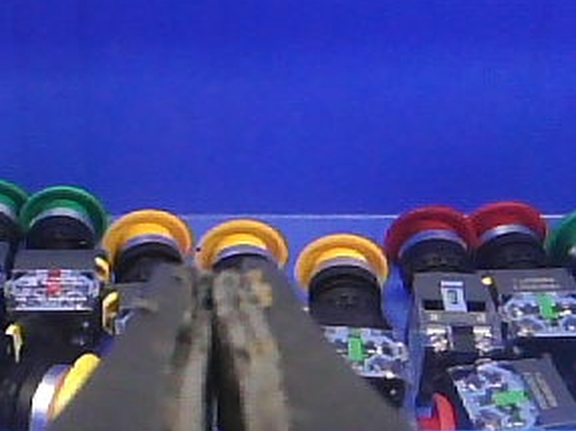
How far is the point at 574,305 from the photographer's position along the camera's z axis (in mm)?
399

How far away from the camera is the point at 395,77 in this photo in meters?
0.446

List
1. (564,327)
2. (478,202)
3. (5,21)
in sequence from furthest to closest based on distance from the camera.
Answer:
(478,202) → (5,21) → (564,327)

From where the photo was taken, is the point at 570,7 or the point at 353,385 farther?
the point at 570,7

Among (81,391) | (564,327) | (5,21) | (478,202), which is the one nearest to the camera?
(81,391)

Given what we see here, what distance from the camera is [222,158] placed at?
1.511 feet

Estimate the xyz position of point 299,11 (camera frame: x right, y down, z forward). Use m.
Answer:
(0.005, -0.089, 0.425)

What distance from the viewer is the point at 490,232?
0.432 metres

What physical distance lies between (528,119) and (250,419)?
1.295 ft

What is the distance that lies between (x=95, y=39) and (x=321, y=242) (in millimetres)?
132

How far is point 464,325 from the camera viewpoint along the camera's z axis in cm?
37.9

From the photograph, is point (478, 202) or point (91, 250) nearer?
point (91, 250)

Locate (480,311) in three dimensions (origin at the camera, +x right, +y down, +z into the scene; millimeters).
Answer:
(72, 35, 387)

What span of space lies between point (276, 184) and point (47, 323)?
5.51 inches

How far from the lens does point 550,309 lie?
0.395 meters

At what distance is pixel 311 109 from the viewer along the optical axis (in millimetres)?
451

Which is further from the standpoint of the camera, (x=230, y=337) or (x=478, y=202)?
(x=478, y=202)

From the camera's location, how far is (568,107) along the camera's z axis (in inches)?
18.22

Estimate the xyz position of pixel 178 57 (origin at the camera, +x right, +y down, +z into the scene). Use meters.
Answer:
(-0.048, -0.070, 0.431)

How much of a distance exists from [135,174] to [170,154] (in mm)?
19

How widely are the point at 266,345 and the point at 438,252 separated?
0.315m

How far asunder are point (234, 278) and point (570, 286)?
0.309 meters

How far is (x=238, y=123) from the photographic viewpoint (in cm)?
45.2
